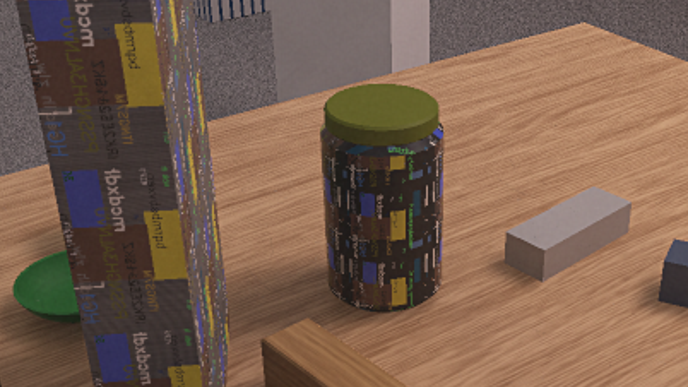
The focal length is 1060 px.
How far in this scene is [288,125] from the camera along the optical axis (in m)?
1.10

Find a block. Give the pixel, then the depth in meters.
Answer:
[567,233], 0.827 meters

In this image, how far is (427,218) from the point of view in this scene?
760 mm

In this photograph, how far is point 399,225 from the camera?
75.0 cm

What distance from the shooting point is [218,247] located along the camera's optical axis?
73.7 centimetres

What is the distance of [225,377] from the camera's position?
0.71m

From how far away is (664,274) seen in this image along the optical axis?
77.6 cm

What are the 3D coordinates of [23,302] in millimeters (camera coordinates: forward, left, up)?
(782, 225, -78)

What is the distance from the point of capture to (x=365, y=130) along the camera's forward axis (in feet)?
2.37

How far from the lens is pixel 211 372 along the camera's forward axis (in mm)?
621
